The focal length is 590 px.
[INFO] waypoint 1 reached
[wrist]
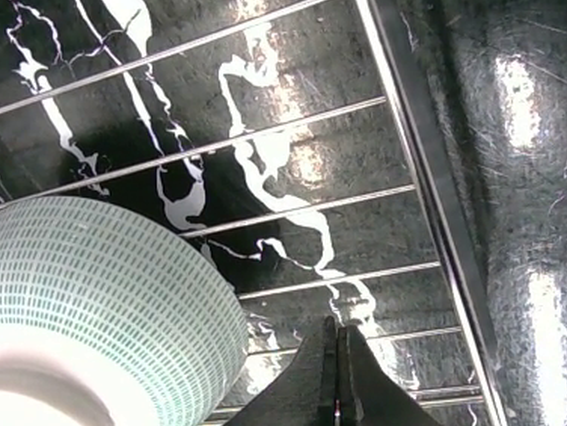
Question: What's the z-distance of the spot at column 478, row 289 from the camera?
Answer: Approximately 22.4 centimeters.

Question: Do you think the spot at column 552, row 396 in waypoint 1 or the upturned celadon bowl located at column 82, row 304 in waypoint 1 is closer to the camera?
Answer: The upturned celadon bowl located at column 82, row 304 in waypoint 1.

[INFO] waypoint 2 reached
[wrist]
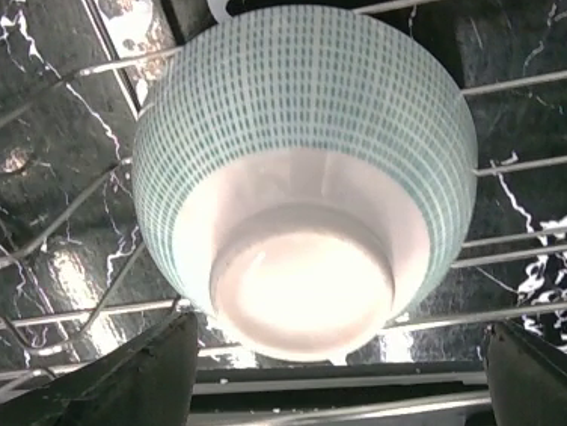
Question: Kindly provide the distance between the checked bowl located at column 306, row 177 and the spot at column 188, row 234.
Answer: Just about 3.7 centimeters.

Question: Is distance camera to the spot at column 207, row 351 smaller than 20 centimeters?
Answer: no

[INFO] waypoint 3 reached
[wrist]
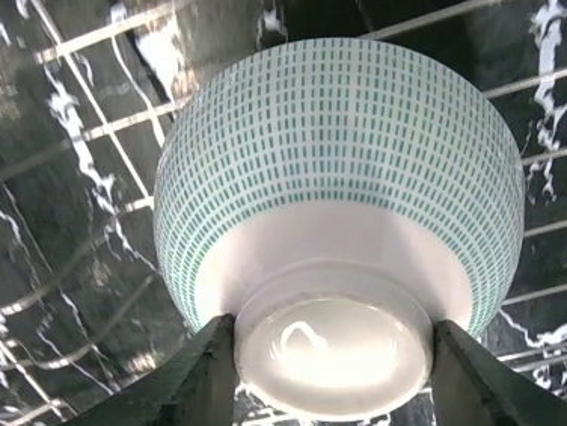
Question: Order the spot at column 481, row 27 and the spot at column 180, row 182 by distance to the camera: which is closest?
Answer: The spot at column 180, row 182 sits closer.

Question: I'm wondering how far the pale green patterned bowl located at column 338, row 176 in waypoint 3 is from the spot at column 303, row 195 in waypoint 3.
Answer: Best guess: 0.9 centimeters.

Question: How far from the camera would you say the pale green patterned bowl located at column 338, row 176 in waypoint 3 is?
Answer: Approximately 13.3 centimeters.

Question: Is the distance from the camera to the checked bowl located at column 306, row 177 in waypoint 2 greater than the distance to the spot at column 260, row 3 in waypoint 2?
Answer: no

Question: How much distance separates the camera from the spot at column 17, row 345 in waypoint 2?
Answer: Depth: 31.4 centimeters.

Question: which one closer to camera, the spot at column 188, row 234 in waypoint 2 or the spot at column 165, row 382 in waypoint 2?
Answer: The spot at column 165, row 382 in waypoint 2 is closest.

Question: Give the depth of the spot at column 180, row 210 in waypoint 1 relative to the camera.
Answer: It's roughly 24.0 centimeters from the lens.

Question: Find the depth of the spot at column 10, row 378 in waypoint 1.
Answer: Around 18.5 centimeters.

